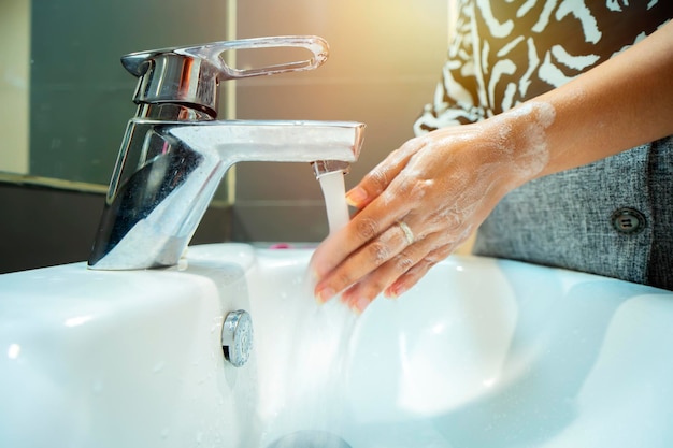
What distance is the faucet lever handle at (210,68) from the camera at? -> The camera is 26.4 centimeters from the faucet lever handle at (210,68).
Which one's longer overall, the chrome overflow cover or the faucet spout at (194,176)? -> bigger is the faucet spout
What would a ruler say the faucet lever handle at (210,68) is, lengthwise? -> 9.8 centimeters end to end.
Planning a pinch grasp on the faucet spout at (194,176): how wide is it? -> 4.7 centimeters wide.
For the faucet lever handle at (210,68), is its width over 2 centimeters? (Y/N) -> Y
